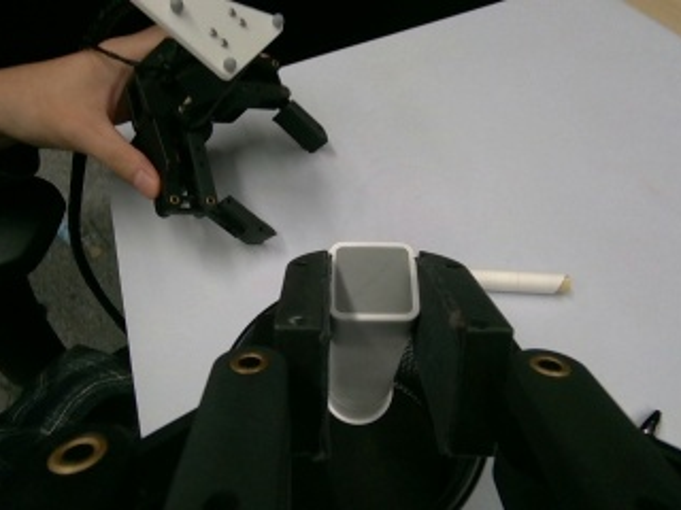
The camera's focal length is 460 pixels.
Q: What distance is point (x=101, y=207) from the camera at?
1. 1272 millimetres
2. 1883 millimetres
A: 1
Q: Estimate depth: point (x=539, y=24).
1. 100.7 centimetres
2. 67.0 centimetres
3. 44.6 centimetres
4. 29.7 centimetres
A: 3
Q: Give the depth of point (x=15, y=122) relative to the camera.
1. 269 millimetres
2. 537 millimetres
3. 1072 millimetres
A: 1
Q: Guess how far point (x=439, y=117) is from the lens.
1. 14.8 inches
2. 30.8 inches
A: 1
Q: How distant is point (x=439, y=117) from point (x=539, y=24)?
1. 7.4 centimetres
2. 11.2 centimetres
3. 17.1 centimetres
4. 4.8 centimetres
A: 3
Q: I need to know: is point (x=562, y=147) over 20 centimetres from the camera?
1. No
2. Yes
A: 2
